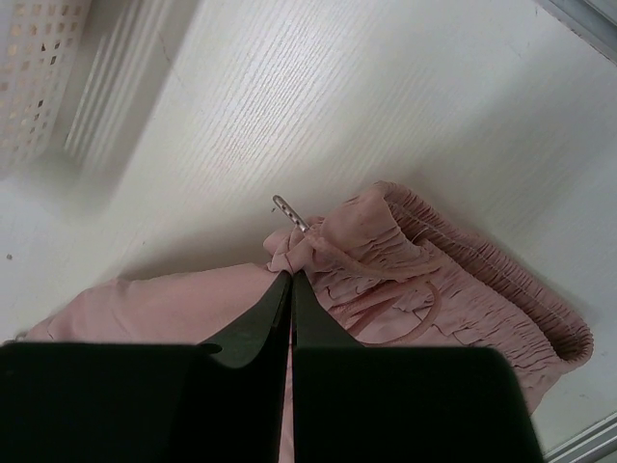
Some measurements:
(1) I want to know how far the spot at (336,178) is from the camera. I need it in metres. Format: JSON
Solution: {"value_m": 0.259}
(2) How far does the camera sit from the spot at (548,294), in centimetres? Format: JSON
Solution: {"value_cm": 24.9}
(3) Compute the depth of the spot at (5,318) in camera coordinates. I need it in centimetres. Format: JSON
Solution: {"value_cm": 38.3}
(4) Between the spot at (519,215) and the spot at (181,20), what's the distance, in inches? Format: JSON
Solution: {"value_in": 9.9}
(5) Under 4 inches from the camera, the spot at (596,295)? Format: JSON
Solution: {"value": false}
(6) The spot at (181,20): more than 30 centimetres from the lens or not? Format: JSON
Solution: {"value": false}
